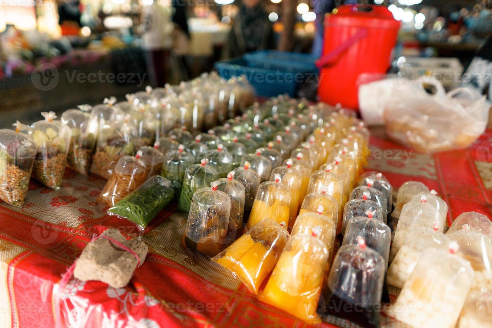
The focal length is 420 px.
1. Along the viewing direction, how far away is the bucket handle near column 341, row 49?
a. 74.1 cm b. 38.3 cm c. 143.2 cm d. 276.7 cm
c
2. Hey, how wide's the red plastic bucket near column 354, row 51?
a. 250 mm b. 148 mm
a
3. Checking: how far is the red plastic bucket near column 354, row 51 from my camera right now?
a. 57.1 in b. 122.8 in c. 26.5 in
a
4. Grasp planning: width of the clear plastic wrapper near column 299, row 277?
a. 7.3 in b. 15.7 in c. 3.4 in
c
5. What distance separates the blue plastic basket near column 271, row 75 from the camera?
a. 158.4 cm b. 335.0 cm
a
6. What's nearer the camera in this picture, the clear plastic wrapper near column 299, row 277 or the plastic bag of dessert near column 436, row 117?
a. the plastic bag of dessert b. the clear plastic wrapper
b
